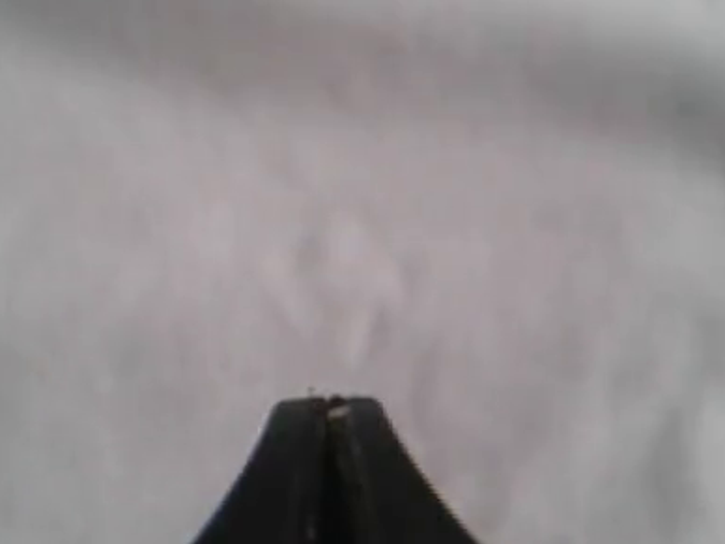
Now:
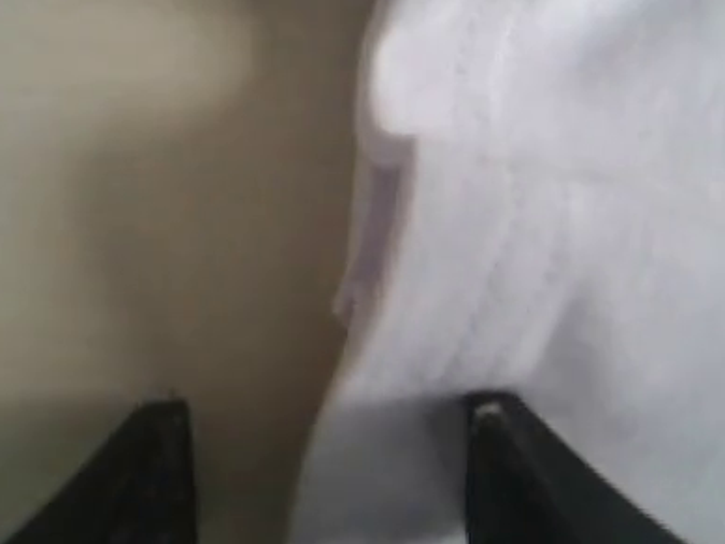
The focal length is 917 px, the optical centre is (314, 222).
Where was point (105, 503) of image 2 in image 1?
on the gripper
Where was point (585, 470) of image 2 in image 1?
on the gripper
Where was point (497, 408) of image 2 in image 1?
on the gripper
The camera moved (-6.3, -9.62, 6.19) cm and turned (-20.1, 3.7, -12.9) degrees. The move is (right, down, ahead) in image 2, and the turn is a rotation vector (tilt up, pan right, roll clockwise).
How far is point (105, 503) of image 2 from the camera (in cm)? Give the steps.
In image 1: it moves with the camera, so can't triangulate
Estimated depth ≈ 9.0 cm
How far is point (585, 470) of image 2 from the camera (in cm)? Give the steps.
In image 1: it moves with the camera, so can't triangulate
Estimated depth ≈ 9.4 cm
